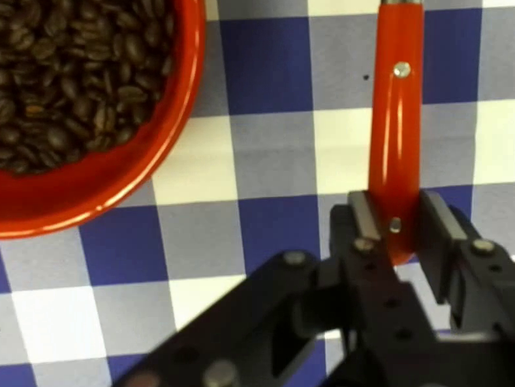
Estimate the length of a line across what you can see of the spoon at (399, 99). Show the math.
True span ≈ 1.6 cm
Endpoints: (373, 98), (422, 100)
Span in pixels = √((422 - 373)² + (100 - 98)²) = 49 px
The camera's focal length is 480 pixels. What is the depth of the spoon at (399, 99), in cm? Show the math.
Distance from the camera = focal length · true span / span in pixels = 480 · 1.6 / 49 = 15.7 cm
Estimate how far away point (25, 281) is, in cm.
24.9
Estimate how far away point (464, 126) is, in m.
0.238
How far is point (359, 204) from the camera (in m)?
0.159
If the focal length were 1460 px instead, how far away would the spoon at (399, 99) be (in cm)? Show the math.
Distance from the camera = focal length · true span / span in pixels = 1460 · 1.6 / 49 = 47.7 cm
